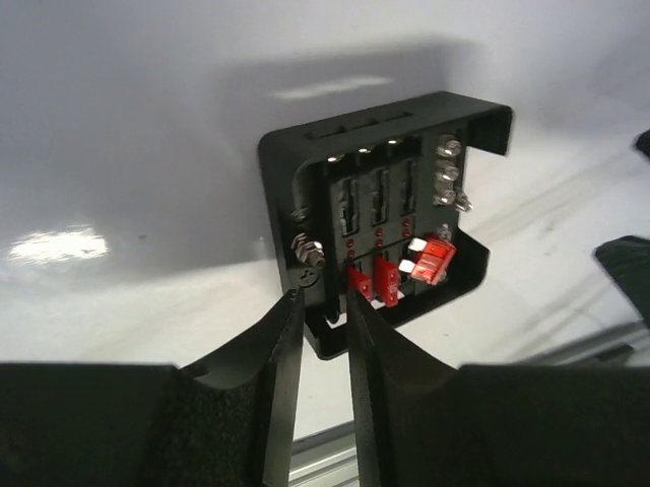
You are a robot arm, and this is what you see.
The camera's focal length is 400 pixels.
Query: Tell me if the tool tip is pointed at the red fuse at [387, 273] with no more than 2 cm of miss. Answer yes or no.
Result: no
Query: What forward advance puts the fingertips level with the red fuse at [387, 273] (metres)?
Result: about 0.008 m
